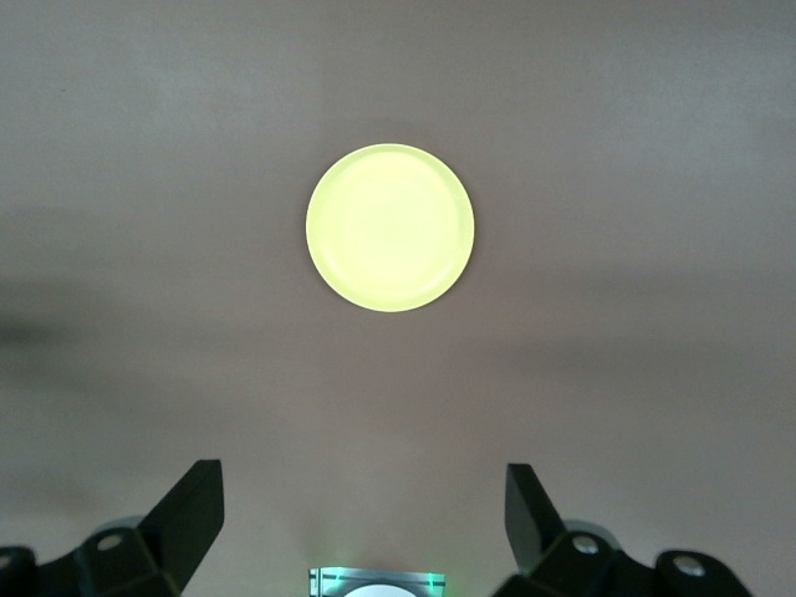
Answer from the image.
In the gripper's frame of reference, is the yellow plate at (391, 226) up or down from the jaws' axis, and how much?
up 97 millimetres
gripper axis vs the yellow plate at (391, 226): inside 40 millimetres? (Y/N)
N
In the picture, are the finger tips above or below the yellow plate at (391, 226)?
below
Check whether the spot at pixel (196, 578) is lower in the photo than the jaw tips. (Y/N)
Y
